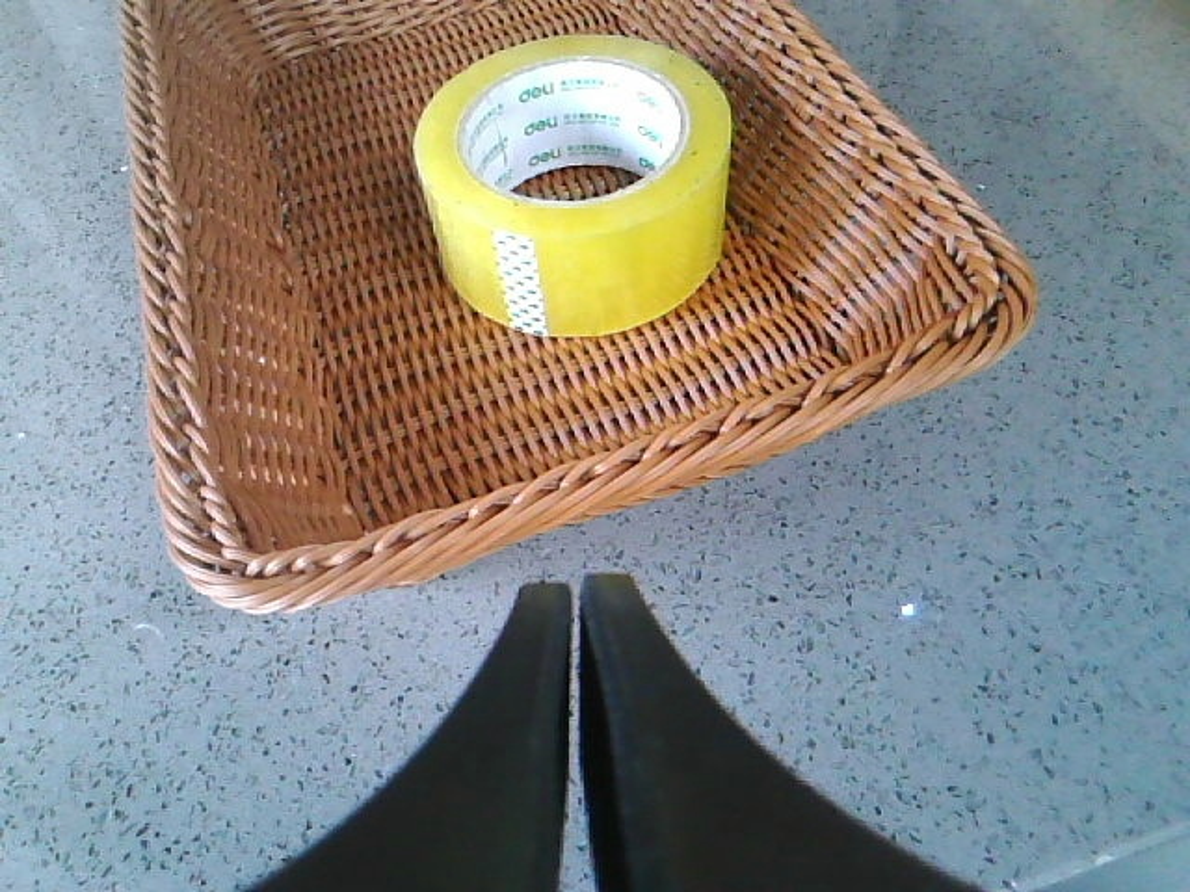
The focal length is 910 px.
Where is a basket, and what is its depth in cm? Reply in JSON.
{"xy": [614, 472], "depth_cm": 22.6}
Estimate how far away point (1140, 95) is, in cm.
39.2
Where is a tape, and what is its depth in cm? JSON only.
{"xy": [571, 179], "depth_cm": 37.5}
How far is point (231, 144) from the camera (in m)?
0.37
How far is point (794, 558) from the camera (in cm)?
28.2
